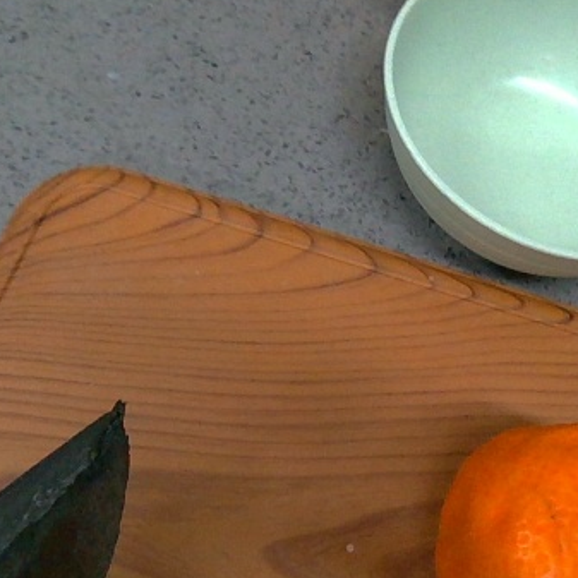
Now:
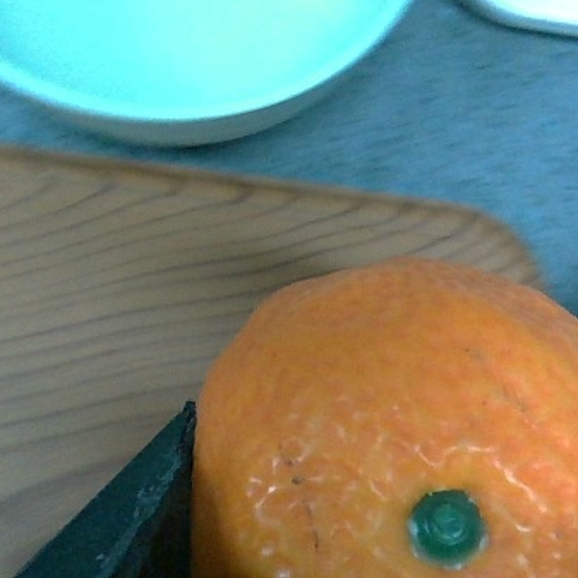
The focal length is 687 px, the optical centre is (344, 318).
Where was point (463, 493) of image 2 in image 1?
moved
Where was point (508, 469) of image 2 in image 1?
moved
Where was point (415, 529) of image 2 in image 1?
moved
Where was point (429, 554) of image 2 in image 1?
moved
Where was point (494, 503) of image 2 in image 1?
moved
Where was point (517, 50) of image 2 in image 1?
out of view
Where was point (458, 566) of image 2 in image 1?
moved
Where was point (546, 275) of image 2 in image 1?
out of view
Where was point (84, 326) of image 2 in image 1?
[449, 394]
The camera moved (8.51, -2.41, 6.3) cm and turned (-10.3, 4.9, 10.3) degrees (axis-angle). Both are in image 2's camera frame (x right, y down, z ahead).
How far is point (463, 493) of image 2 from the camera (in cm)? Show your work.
Same point in image 1: it moved, so can't triangulate
Depth ≈ 7.7 cm
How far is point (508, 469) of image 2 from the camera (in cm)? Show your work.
Same point in image 1: it moved, so can't triangulate
Depth ≈ 7.7 cm
